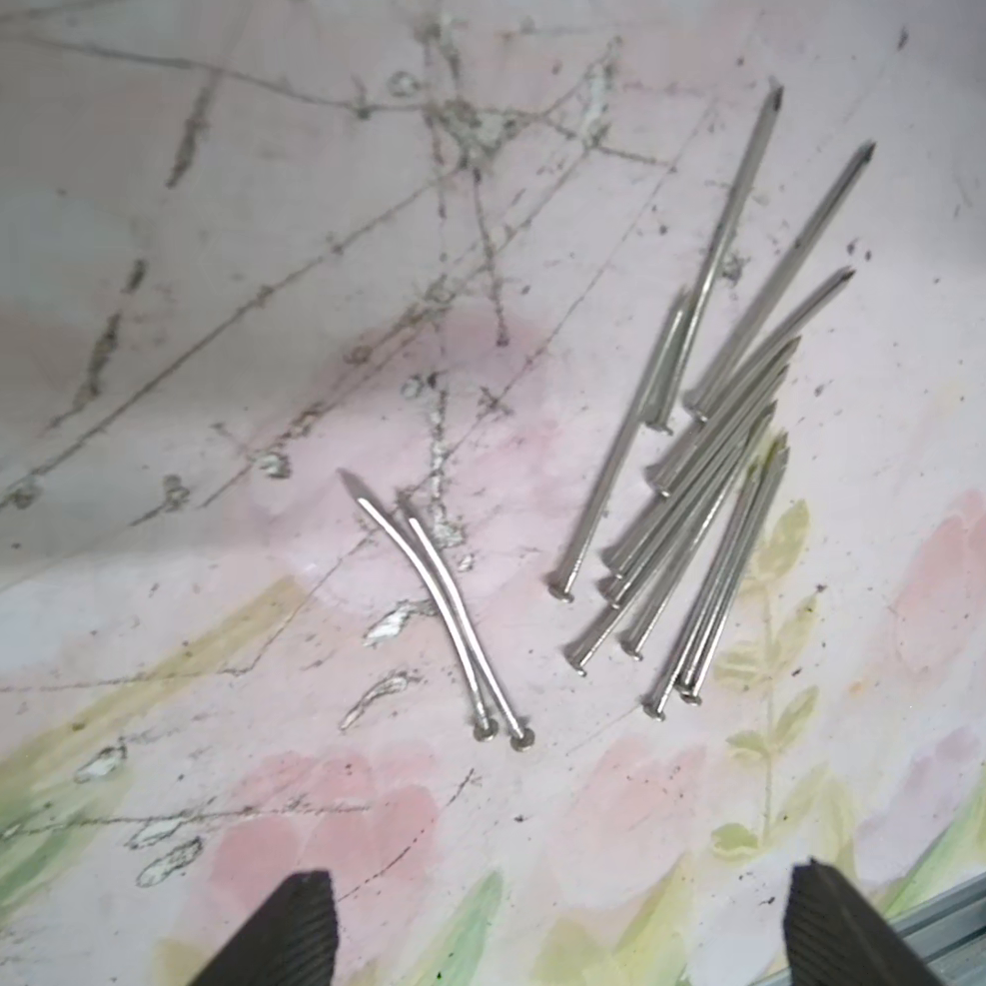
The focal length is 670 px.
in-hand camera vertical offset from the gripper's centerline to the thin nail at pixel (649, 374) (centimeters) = 5 up
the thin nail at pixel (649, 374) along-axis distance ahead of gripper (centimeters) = 10
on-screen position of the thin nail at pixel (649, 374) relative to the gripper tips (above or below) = above
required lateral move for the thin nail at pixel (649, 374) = right
